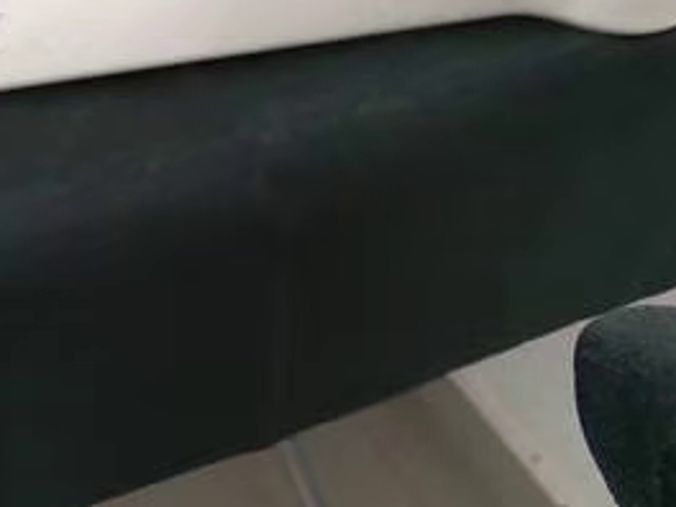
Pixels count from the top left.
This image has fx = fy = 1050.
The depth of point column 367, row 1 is 253mm.
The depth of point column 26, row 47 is 219mm.
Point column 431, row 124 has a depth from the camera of 250mm.
